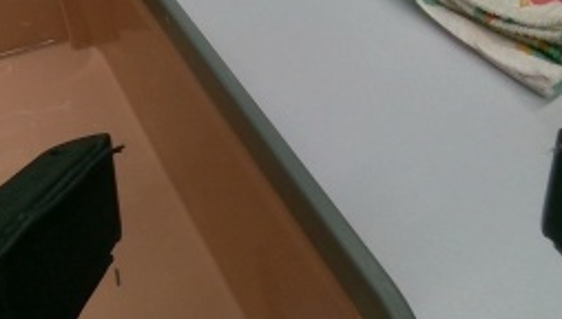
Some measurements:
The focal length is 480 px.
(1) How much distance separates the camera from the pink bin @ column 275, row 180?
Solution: About 109 millimetres.
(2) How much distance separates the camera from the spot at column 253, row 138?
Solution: About 114 millimetres.
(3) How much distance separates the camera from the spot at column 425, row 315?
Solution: About 181 millimetres.
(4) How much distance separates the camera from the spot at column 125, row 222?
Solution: About 195 millimetres.
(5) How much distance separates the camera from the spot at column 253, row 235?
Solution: About 141 millimetres.
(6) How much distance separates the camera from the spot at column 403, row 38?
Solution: About 283 millimetres.
